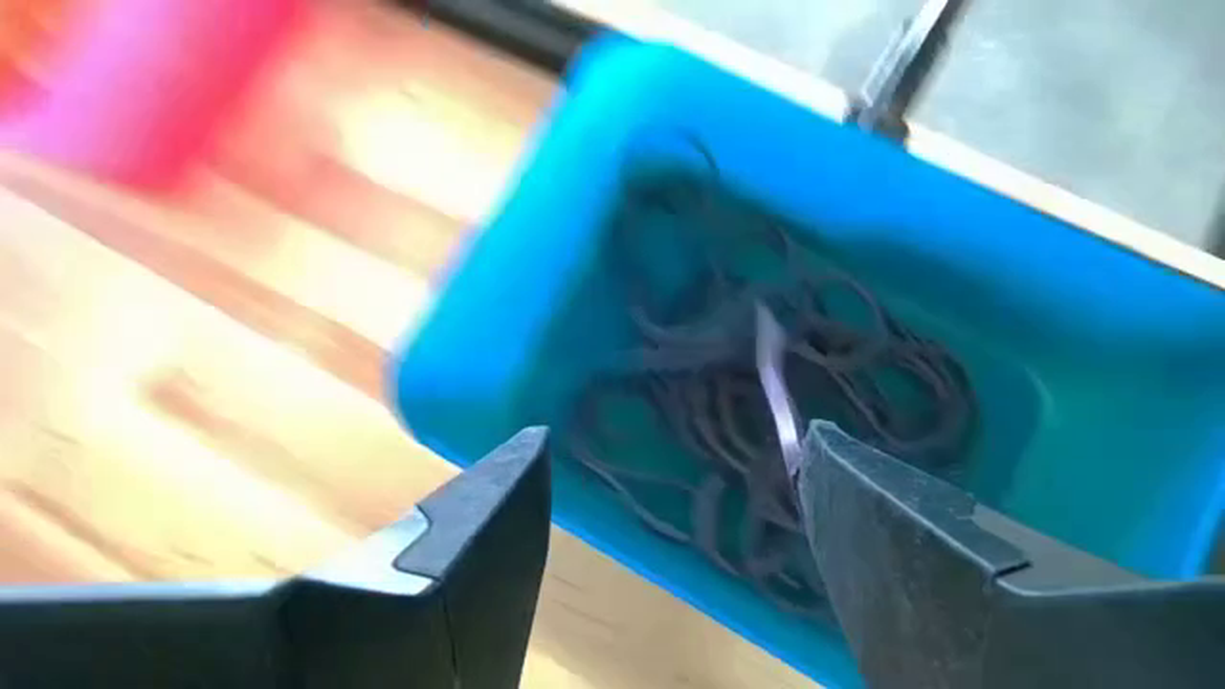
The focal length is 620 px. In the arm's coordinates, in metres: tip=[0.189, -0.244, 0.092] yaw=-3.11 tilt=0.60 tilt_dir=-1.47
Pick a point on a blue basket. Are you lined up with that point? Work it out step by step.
Blue basket: at (1082, 332)
Where the gripper would land if it went straight down: (670, 474)
Offset right in the picture ~ 0.122 m
Offset up in the picture ~ 0.040 m
Picture right, in the arm's axes = (cos(yaw), sin(yaw)) = (cos(-3.11), sin(-3.11)) = (-1.000, -0.032)
Picture up, in the arm's axes = (-sin(yaw), cos(yaw)) = (0.032, -1.000)
Move = offset right * picture right + offset up * picture up = 0.122 * (-1.000, -0.032) + 0.040 * (0.032, -1.000) = (-0.121, -0.044) m
New position = tip + move = (0.189, -0.244) + (-0.121, -0.044) = (0.068, -0.288) m
Length of the move = sqrt((-0.121)**2 + (-0.044)**2) = 0.129 m
Lined up (within 0.02 m)? 0.129 >= 0.02, so no
